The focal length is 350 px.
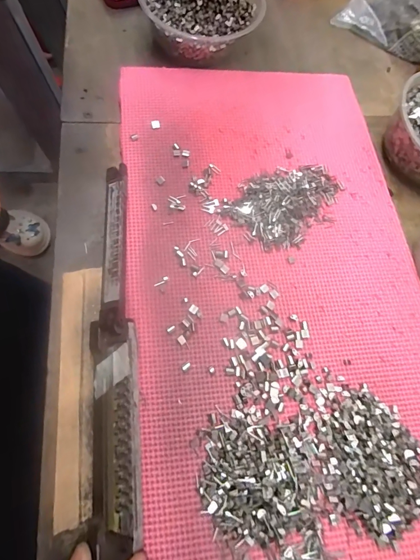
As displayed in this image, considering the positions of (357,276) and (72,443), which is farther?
(357,276)

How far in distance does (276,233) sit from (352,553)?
0.755 feet

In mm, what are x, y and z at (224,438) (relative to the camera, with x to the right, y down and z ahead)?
(8, 109, 279)

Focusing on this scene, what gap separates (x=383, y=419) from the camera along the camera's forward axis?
30.9 cm

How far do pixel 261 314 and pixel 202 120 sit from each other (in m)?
0.20

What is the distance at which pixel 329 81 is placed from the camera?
0.40m

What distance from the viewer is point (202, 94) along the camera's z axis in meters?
0.35

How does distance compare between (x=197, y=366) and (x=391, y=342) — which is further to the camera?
(x=391, y=342)

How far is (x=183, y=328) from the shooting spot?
11.44 inches

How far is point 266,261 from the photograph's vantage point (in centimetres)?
32.3

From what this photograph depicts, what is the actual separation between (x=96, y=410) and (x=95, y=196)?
0.589 feet

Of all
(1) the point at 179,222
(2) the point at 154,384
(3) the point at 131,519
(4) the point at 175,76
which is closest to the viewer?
(3) the point at 131,519

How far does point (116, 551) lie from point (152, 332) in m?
0.13

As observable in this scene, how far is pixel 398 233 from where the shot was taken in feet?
1.18

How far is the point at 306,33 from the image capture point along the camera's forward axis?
43.2 centimetres

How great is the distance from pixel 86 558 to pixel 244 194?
0.939 ft

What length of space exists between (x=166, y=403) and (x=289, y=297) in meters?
0.13

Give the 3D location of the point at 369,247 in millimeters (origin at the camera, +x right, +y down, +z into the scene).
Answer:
(149, -36, 351)

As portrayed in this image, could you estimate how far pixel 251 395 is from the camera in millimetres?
291

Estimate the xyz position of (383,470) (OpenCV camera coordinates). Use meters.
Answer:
(0.121, 0.130, 0.294)

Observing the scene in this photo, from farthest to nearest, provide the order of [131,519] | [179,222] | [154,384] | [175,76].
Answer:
[175,76] > [179,222] > [154,384] > [131,519]

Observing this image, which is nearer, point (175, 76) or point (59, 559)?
point (59, 559)

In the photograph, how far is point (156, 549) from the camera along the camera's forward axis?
0.26 m
